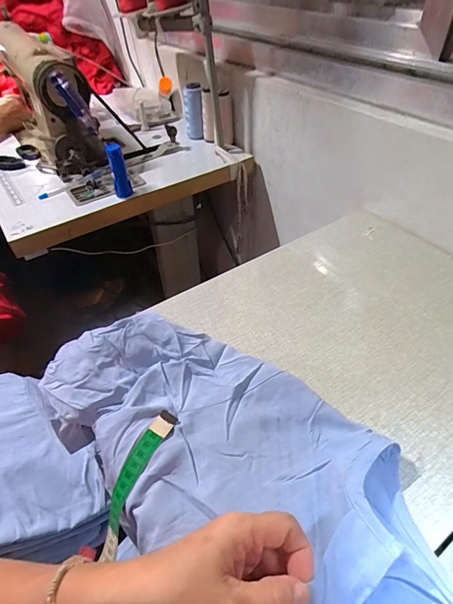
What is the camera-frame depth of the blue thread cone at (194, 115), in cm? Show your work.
Edges: (191, 82), (194, 140)
Physical size across the view ≈ 13.7 cm
Apparent size = √((194 - 191)² + (140 - 82)²) = 58 px
Focal length ≈ 370 px
Distance from the camera = focal length × physical size / apparent size = 370 × 13.7 / 58 = 87.4 cm
